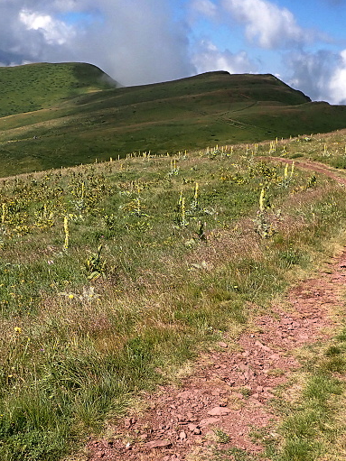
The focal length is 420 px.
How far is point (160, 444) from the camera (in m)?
5.002
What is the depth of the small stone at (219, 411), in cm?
556.2
